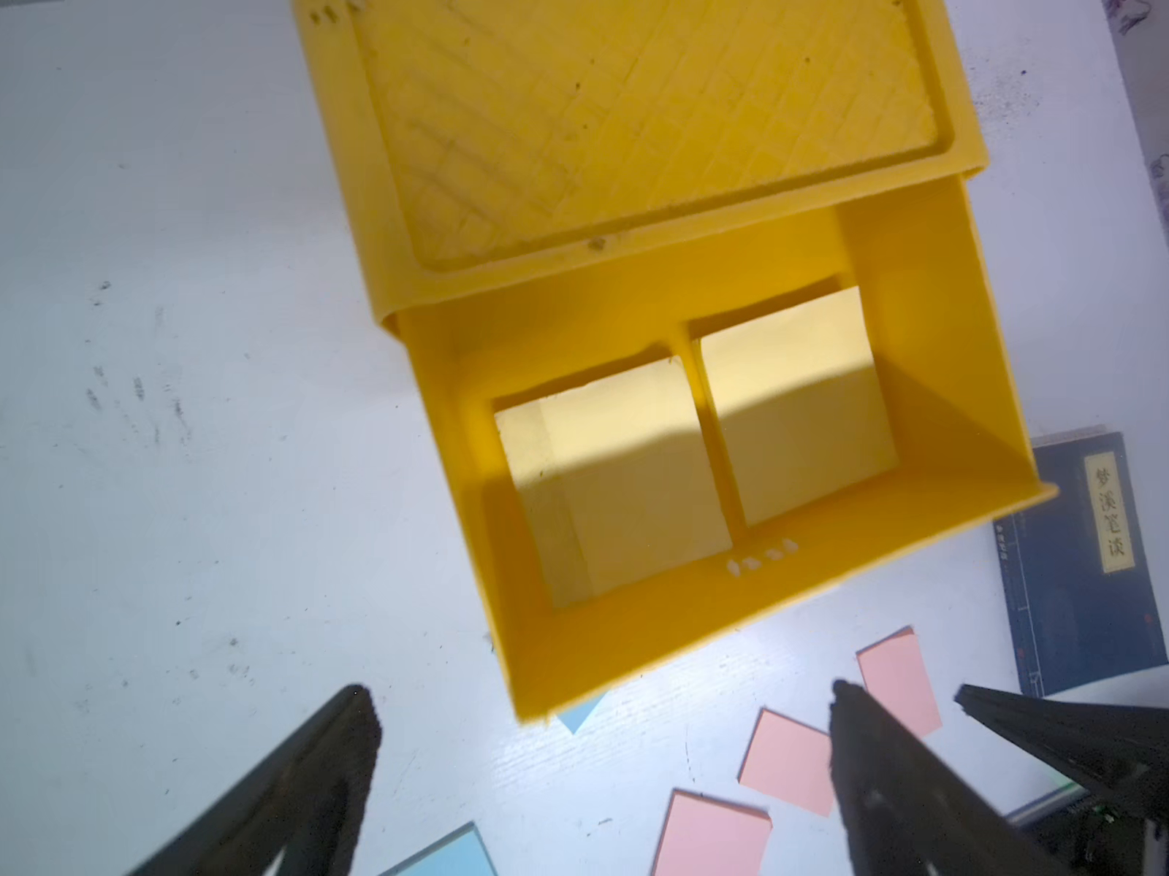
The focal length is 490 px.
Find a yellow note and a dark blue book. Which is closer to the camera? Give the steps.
Yellow note: pixel (790, 366), depth ~ 20.9 cm
Dark blue book: pixel (1083, 609), depth ~ 40.5 cm
Depths: 20.9 < 40.5
Closer to the camera: yellow note
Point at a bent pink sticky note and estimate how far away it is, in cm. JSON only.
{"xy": [785, 771], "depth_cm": 36.6}
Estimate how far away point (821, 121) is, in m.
0.146
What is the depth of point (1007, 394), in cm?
16.8
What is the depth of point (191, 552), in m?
0.309
